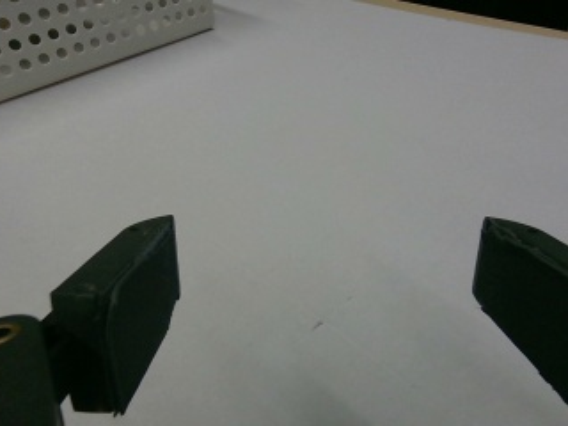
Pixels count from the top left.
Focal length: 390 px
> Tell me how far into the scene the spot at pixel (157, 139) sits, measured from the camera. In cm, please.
26.5
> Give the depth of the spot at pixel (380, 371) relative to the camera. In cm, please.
14.1
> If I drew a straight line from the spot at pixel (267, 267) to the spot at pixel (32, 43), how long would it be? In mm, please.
285
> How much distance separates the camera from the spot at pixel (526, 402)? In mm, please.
130
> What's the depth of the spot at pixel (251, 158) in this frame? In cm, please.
24.2
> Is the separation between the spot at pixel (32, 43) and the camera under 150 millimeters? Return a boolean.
false
